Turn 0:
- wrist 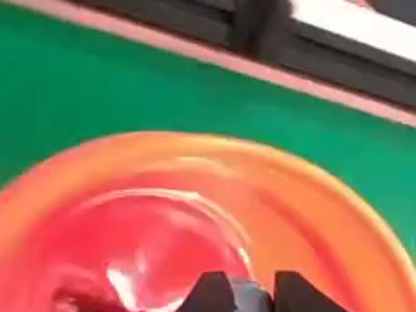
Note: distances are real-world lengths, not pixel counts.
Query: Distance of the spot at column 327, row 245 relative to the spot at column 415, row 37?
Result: Around 156 mm, point to point.
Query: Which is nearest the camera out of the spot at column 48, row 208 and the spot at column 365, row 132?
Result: Closer: the spot at column 48, row 208
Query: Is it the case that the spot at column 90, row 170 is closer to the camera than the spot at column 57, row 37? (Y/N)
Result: Y
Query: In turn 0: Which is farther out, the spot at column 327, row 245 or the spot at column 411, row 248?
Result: Looks like the spot at column 411, row 248.
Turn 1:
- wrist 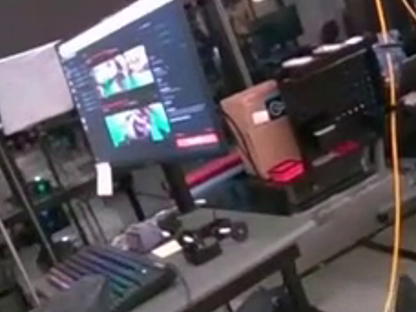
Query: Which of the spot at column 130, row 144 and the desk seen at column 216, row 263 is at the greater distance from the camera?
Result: I'd go with the spot at column 130, row 144.
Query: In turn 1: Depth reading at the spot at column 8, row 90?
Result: I'd say 3237 mm.
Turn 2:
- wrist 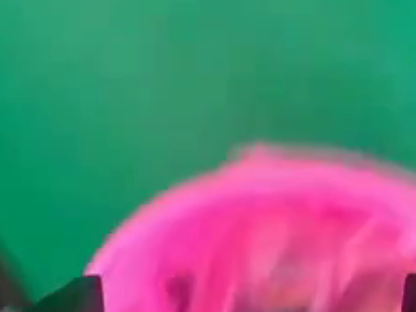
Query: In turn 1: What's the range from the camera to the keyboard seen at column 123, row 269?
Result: That's 1212 mm.
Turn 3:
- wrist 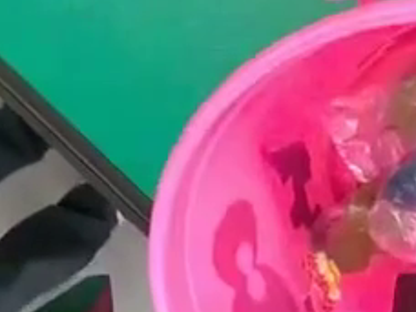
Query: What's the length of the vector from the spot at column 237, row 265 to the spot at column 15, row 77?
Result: Roughly 177 mm.
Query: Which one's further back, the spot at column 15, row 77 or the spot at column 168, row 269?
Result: The spot at column 15, row 77 is farther.
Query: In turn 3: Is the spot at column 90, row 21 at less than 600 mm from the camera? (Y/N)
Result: Y
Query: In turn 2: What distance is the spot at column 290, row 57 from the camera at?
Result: Roughly 276 mm from the viewpoint.
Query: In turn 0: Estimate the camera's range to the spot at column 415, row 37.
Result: Depth: 293 mm.
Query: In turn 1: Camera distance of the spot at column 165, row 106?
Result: About 1180 mm from the camera.
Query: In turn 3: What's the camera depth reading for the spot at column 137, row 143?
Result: It's about 290 mm away.
